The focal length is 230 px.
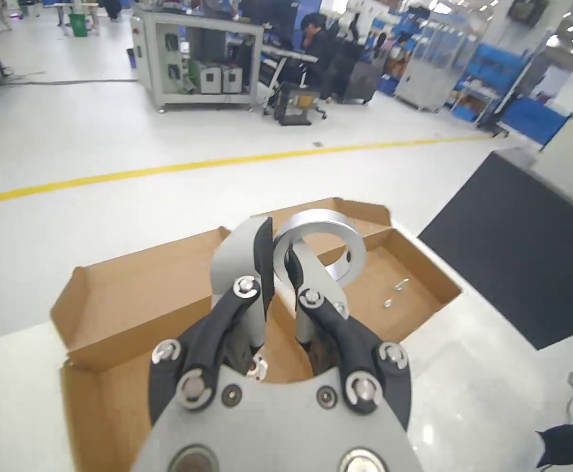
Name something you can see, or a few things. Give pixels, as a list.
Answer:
- metal ring (325, 218)

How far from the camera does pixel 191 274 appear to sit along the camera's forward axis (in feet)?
1.49

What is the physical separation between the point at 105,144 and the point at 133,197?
0.89 meters

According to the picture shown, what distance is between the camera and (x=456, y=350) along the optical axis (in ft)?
1.52

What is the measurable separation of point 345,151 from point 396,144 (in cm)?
110.4

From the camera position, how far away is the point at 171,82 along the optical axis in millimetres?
2534

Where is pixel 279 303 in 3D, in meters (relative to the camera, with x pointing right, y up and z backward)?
(-0.012, -0.120, -0.401)

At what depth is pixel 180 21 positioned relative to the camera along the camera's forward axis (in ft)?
6.87

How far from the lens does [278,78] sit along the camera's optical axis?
3.01 metres

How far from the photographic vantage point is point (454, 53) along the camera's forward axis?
4.33 m

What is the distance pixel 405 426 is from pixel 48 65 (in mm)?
5524

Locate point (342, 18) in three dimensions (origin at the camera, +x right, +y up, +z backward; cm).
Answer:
(90.1, 346.9, -344.5)

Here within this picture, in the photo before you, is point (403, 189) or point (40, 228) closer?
point (40, 228)

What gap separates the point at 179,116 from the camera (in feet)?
8.66

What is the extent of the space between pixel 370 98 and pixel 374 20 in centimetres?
120.9

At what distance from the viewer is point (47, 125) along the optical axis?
202.0cm

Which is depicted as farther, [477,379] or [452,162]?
[452,162]

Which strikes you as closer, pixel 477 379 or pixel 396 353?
pixel 396 353
